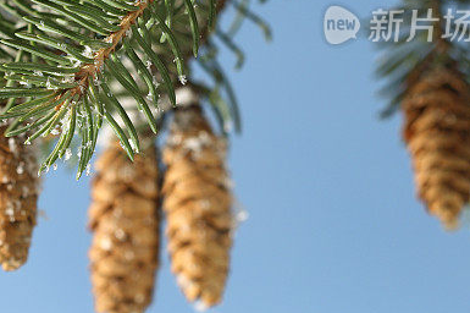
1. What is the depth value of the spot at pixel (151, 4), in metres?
0.241 m
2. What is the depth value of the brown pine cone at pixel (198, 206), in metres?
0.334 m
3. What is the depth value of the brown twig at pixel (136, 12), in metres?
0.241 m
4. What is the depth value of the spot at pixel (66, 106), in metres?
0.241 m
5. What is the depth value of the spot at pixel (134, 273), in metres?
0.331 m
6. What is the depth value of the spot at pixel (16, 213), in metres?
0.271 m
